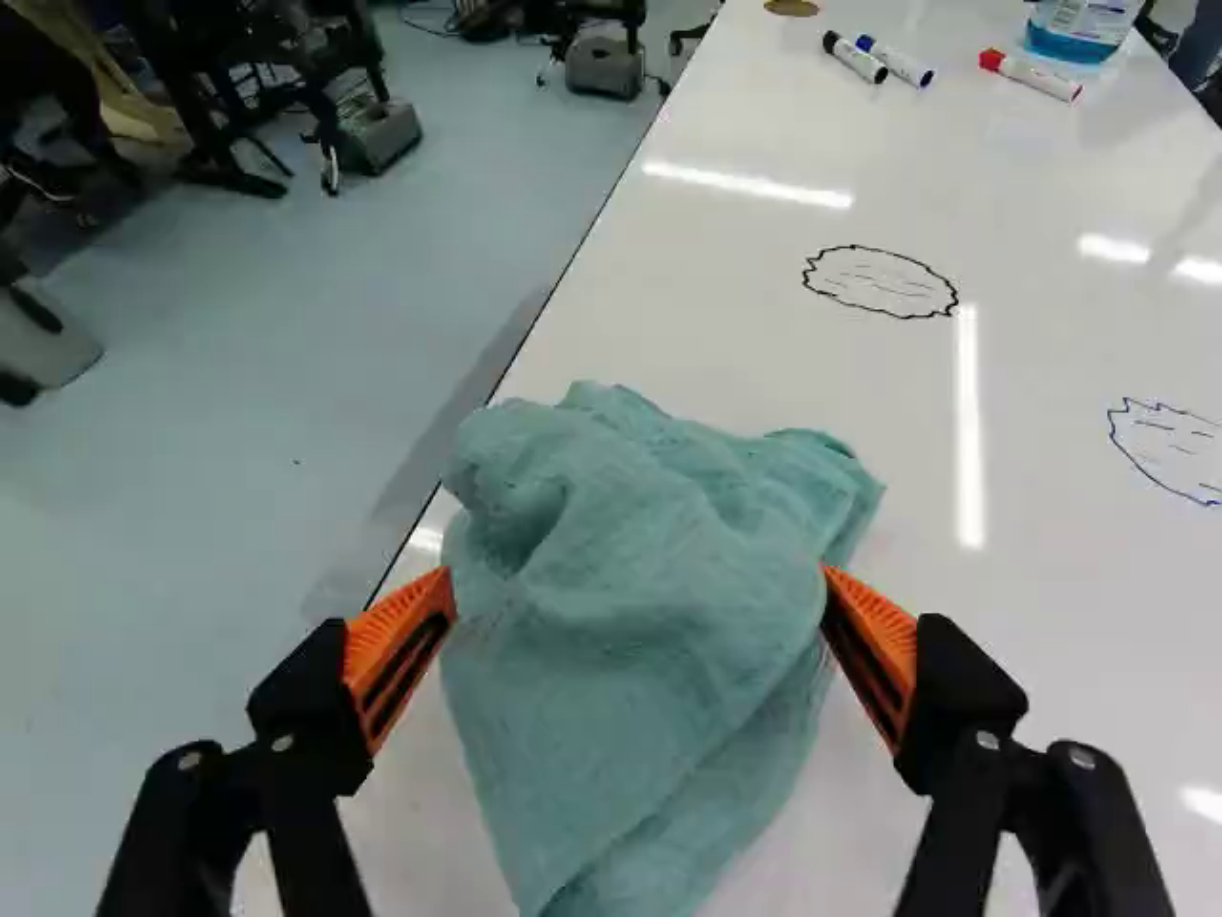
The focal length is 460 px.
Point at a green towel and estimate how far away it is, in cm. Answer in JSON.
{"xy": [652, 640], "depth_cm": 13.4}
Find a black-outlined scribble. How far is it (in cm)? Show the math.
Position in the image: (881, 283)
Opposite edges: (806, 264), (956, 299)
Span in pixels = √((956 - 806)² + (299 - 264)²) = 154 px
Physical span ≈ 10.5 cm
Depth = focal length · physical span / span in pixels = 460 · 10.5 / 154 = 31.4 cm
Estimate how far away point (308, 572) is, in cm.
101.4
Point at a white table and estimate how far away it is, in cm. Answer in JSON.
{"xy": [667, 289], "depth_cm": 31.5}
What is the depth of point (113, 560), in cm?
102.5
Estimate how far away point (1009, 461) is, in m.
0.243
